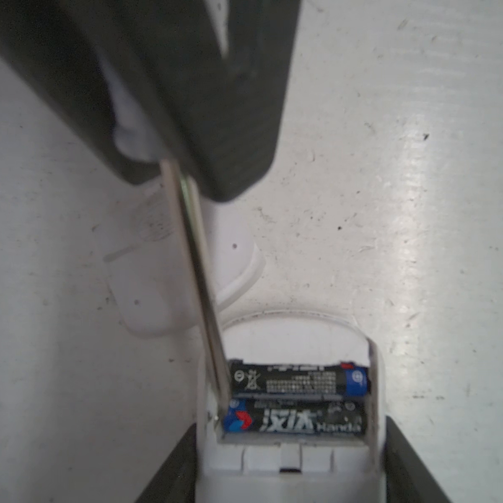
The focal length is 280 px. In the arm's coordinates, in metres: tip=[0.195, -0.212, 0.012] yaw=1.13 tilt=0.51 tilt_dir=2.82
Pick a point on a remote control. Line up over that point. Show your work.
Remote control: pixel (286, 473)
Spot straight below the gripper: (274, 435)
Offset right in the image ≈ 0.005 m
Offset up in the image ≈ -0.001 m
Image right, in the arm's axes = (cos(yaw), sin(yaw)) = (cos(1.13), sin(1.13)) = (0.427, 0.904)
Image up, in the arm's axes = (-sin(yaw), cos(yaw)) = (-0.904, 0.427)
Move = offset right · image right + offset up · image up = 0.005 · (0.427, 0.904) + (-0.001) · (-0.904, 0.427) = (0.003, 0.004) m
Goal = tip + move = (0.195, -0.212) + (0.003, 0.004) = (0.198, -0.208) m
Distance to move = √(0.003² + 0.004²) = 0.005 m
Lined up before the move (within 0.02 m)? 0.005 < 0.02, so yes
